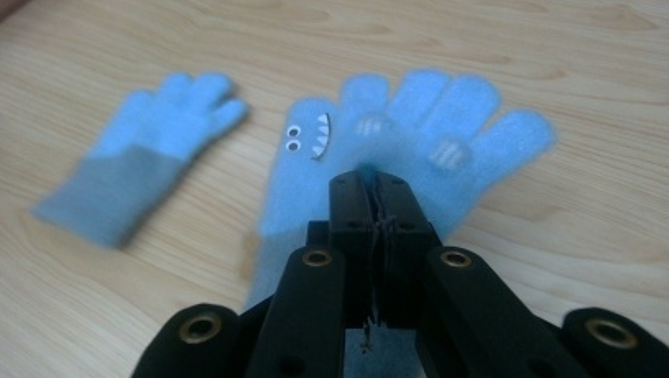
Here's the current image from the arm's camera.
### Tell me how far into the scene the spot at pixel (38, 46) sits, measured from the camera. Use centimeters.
The depth is 28.5 cm.

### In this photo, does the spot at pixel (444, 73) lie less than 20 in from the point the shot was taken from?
Yes

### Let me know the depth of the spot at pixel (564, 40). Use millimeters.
About 240 mm.

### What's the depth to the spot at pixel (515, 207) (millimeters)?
About 189 mm from the camera.

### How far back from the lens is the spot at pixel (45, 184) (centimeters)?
About 22.1 cm from the camera.

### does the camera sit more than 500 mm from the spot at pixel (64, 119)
No

